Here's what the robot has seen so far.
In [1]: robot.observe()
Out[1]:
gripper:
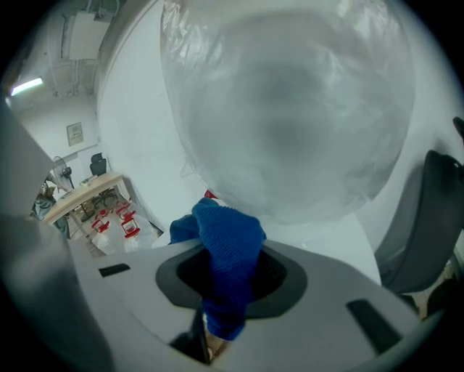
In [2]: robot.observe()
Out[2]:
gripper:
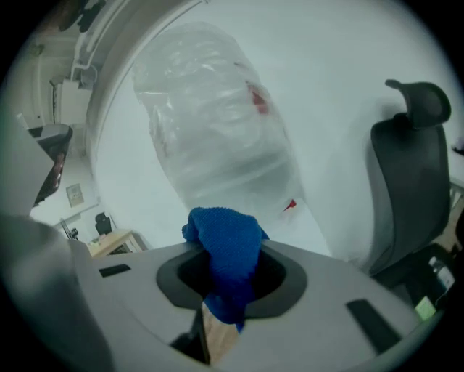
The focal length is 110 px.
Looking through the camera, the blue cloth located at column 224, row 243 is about 72 millimeters away.
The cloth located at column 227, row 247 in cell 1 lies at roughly 75 millimeters from the camera.
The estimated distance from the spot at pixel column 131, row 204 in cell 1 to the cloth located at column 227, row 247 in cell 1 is 1280 millimeters.
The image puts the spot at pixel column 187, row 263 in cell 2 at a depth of 59 millimeters.
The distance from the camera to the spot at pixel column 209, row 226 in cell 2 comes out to 79 millimeters.
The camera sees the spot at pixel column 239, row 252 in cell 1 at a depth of 75 millimeters.
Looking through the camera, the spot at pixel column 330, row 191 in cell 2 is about 287 millimeters away.
